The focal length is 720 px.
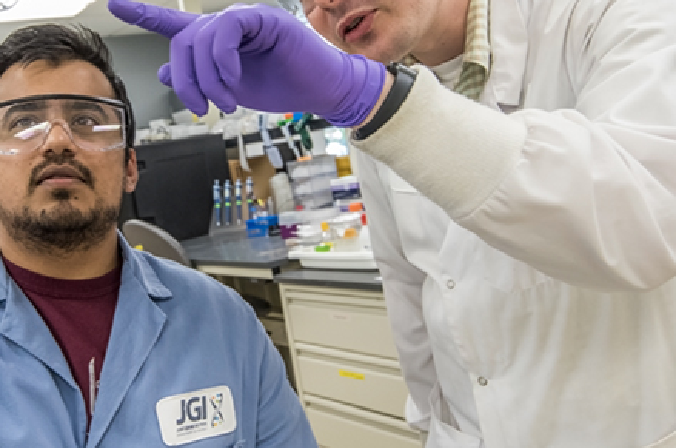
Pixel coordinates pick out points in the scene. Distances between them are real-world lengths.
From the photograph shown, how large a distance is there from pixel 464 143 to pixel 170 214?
325 cm

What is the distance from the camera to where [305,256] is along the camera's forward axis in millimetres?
2573

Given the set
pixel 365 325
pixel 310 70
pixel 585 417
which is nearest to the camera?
pixel 310 70

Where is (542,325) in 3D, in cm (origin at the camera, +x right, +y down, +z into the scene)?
(29, 15, 111)

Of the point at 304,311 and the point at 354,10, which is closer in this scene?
the point at 354,10

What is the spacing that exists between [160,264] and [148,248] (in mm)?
1802

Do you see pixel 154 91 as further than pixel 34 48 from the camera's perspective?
Yes

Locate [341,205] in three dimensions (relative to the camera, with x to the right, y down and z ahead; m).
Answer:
(0.00, -0.08, 3.31)

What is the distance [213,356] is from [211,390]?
2.5 inches

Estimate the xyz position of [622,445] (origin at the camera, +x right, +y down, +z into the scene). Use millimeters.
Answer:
(395, 314, 1089)

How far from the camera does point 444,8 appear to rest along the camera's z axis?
3.98 feet

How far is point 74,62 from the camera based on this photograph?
1.26 metres

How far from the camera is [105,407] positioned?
3.43 ft

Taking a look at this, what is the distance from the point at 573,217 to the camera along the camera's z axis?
0.80 meters

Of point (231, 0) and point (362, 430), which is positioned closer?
point (362, 430)

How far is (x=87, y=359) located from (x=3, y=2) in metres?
0.57

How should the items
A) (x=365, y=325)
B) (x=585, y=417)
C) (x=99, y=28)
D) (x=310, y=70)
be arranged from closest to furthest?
(x=310, y=70)
(x=585, y=417)
(x=365, y=325)
(x=99, y=28)

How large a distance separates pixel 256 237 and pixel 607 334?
267cm

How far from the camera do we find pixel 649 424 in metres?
1.08

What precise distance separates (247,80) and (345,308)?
1.51 metres

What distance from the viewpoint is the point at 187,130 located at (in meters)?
4.64

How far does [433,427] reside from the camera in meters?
1.34

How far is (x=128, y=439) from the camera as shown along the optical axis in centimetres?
106
